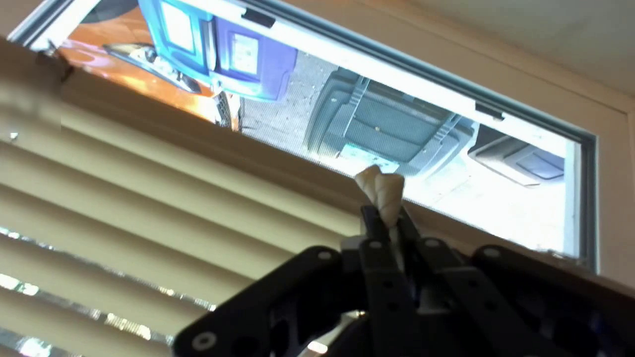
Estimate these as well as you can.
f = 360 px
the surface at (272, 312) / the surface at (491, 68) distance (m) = 0.321
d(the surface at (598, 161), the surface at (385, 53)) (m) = 0.204
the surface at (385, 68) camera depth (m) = 0.329
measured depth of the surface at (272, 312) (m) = 0.094
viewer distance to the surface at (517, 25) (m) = 0.331
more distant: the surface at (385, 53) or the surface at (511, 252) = surface at (385, 53)
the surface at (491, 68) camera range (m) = 0.330
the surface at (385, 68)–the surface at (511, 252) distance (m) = 0.243
